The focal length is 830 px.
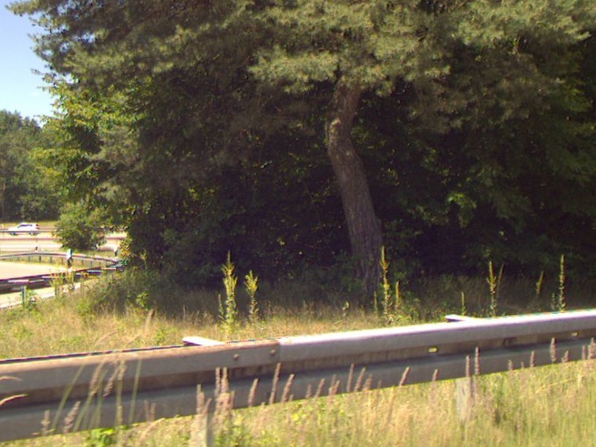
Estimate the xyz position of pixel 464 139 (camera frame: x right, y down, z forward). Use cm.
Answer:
(256, -129, 1386)

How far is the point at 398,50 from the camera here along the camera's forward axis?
955 centimetres

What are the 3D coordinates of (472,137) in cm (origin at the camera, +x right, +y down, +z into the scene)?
(266, -133, 1381)

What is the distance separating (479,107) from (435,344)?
9.81 m

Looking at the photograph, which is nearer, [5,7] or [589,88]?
[5,7]

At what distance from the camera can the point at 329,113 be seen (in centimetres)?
1264

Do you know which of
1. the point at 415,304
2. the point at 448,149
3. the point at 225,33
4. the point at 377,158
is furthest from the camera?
the point at 377,158

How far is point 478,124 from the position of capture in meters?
13.6

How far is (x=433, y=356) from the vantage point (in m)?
4.76

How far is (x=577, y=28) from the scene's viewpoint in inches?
353

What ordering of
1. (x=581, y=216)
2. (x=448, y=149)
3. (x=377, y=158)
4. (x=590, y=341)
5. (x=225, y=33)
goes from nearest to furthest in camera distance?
(x=590, y=341) < (x=225, y=33) < (x=448, y=149) < (x=377, y=158) < (x=581, y=216)

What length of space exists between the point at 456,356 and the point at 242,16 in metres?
6.40

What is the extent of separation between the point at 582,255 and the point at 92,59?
9.03 metres

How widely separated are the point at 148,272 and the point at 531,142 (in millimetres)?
6655

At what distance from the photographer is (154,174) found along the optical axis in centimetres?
1387

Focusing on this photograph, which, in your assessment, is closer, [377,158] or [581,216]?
[377,158]

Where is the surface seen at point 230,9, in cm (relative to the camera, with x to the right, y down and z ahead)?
(-82, -245, 979)

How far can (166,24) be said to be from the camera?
1030 centimetres

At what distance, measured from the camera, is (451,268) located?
49.6ft

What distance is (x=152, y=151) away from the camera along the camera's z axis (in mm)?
15060

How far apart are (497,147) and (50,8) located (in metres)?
7.43

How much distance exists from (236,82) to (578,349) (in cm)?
880

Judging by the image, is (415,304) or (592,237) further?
(592,237)
